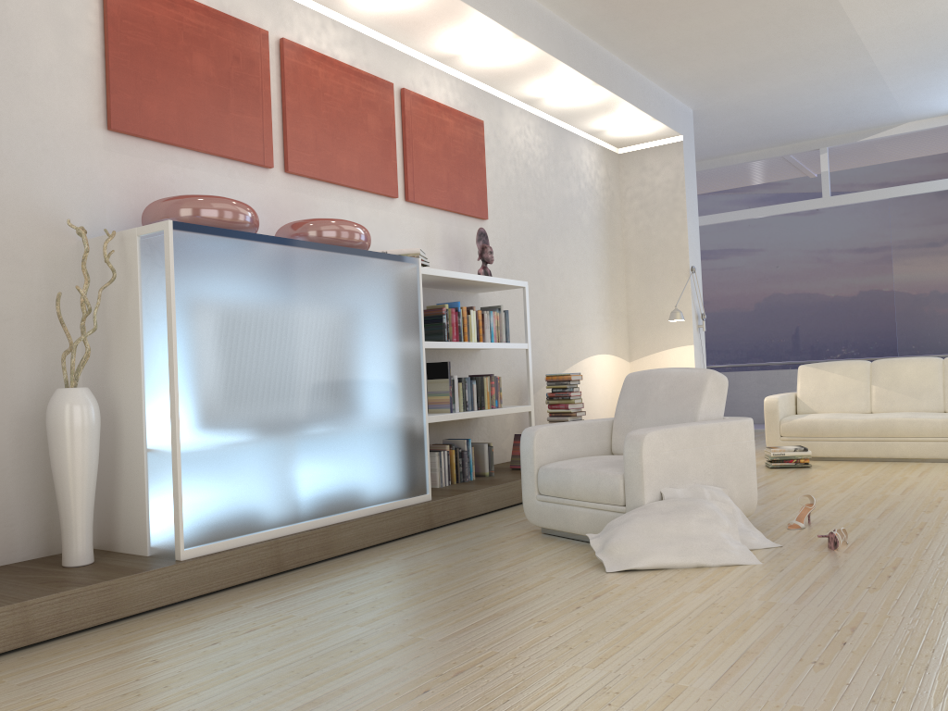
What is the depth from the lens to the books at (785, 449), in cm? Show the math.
Edge pixels: (766, 449), (807, 448)
Physical size across the view ≈ 34.5 cm
Size in the image = √((807 - 766)² + (449 - 448)²) = 41 px
Focal length ≈ 820 px
Depth = focal length · physical size / size in the image = 820 · 34.5 / 41 = 690.0 cm
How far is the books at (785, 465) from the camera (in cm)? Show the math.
Edge pixels: (764, 465), (810, 464)
Physical size across the view ≈ 38.2 cm
Size in the image = √((810 - 764)² + (465 - 464)²) = 46 px
Depth = focal length · physical size / size in the image = 820 · 38.2 / 46 = 681.0 cm
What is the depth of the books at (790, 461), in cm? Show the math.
Edge pixels: (770, 462), (809, 460)
Physical size across the view ≈ 32.4 cm
Size in the image = √((809 - 770)² + (462 - 460)²) = 39 px
Depth = focal length · physical size / size in the image = 820 · 32.4 / 39 = 681.2 cm
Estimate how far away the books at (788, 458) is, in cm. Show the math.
Edge pixels: (766, 458), (811, 456)
Physical size across the view ≈ 37.0 cm
Size in the image = √((811 - 766)² + (458 - 456)²) = 45 px
Depth = focal length · physical size / size in the image = 820 · 37.0 / 45 = 674.2 cm
